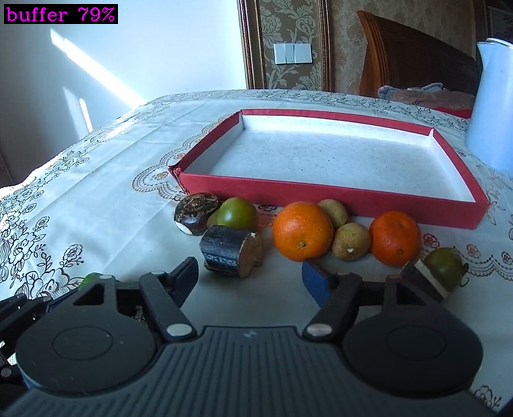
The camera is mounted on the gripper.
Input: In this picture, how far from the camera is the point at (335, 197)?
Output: About 18.8 centimeters
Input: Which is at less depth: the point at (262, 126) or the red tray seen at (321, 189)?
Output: The red tray seen at (321, 189)
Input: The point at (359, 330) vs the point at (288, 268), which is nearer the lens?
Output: The point at (359, 330)
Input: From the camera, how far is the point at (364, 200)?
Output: About 18.1 centimeters
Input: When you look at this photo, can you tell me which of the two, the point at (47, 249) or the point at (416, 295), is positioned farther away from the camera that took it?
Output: The point at (47, 249)
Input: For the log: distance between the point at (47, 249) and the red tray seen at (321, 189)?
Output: About 29.2 centimeters
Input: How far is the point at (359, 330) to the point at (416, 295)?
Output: About 3.2 centimeters
